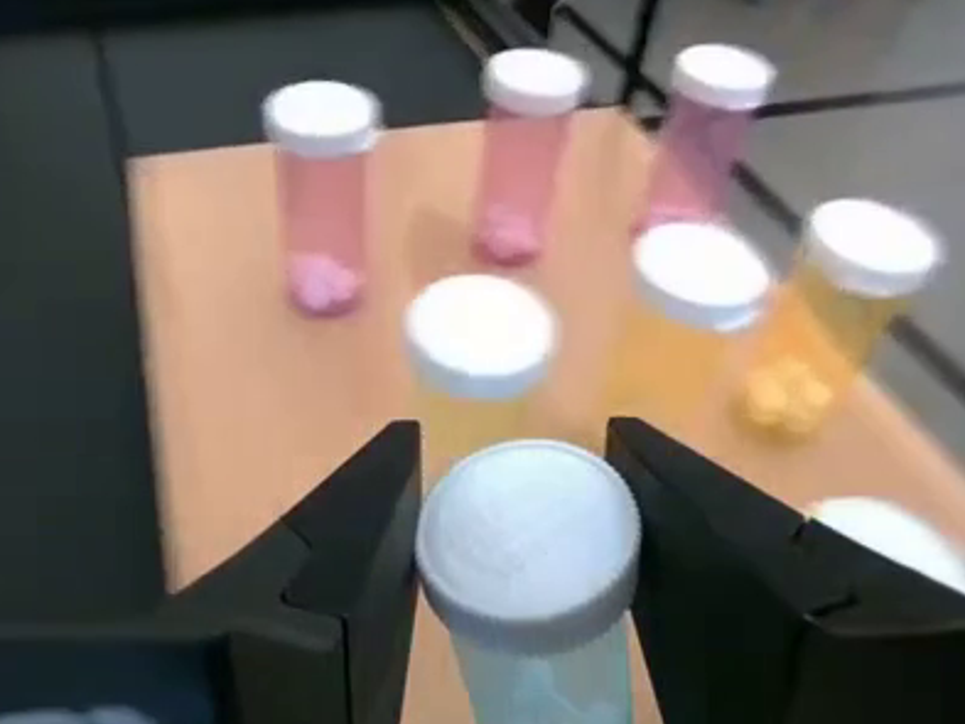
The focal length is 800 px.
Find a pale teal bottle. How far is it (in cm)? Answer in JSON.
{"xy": [531, 690], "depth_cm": 9.2}
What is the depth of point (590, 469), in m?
0.097
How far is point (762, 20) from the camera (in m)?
2.727
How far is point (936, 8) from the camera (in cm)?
292.8
